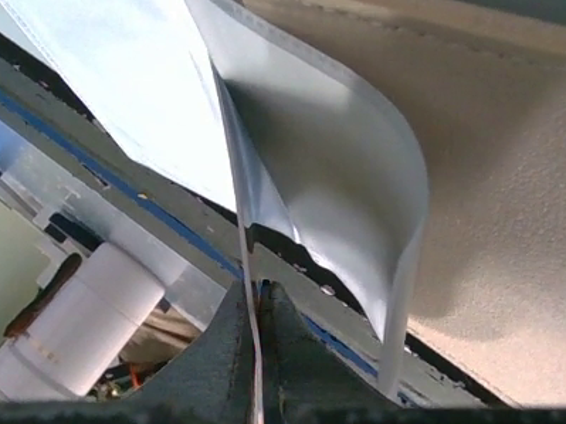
How far does the surface at (170,139) lie from the point of view of this shot, in millimeters? Reply in plain English.
Close to 153 mm.
If you measured straight from the surface at (153,99) to the surface at (44,359) with a ruler, what would you get, in millimeters? Reply in plain English.
436 mm or so.
Judging from the image, how far is the surface at (302,4) from the surface at (14,74), in millimeters? Reply in plain English.
roughly 198 mm
quick q: the surface at (97,247) farther from cam than the surface at (302,4)? (yes/no)
Yes
